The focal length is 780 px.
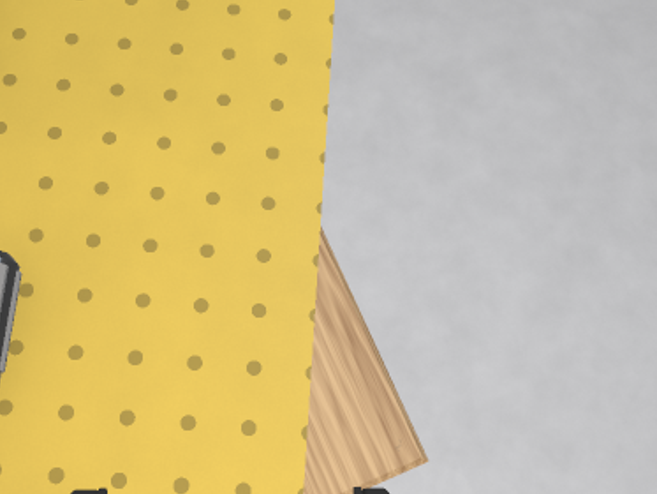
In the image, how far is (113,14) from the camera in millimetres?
278

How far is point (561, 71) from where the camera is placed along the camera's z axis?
4.641 ft

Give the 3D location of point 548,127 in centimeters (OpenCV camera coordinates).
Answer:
(37.6, -20.3, 137.4)

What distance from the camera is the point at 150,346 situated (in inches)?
9.45

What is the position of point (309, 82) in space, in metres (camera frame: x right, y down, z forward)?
(-0.007, -0.058, 0.278)

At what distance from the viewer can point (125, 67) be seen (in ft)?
0.890

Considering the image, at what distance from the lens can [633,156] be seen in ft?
4.506

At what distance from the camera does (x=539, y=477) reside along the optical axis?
1.172 meters

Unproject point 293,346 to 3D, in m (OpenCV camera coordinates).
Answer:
(-0.011, 0.032, 0.245)

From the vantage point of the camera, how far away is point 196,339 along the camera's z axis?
242 millimetres

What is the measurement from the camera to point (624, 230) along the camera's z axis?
1.325 meters

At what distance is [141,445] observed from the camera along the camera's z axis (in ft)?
0.754
